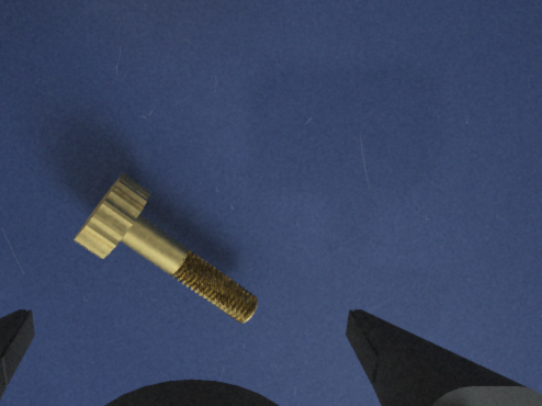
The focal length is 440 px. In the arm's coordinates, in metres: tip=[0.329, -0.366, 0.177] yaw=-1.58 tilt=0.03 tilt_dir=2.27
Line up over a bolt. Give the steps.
Bolt: pixel (159, 248)
Going straight down, the gripper lands at: (196, 226)
Offset right in the image ≈ -0.017 m
Offset up in the image ≈ 0.001 m
Image right, in the arm's axes = (cos(yaw), sin(yaw)) = (cos(-1.58), sin(-1.58)) = (-0.009, -1.000)
Image up, in the arm's axes = (-sin(yaw), cos(yaw)) = (1.000, -0.009)
Move = offset right × image right + offset up × image up = -0.017 × (-0.009, -1.000) + 0.001 × (1.000, -0.009) = (0.001, 0.017) m
Goal = tip + move = (0.329, -0.366) + (0.001, 0.017) = (0.330, -0.349) m
Distance to move = √(0.001² + 0.017²) = 0.017 m
Already lined up (within 0.02 m)? 0.017 < 0.02, so yes
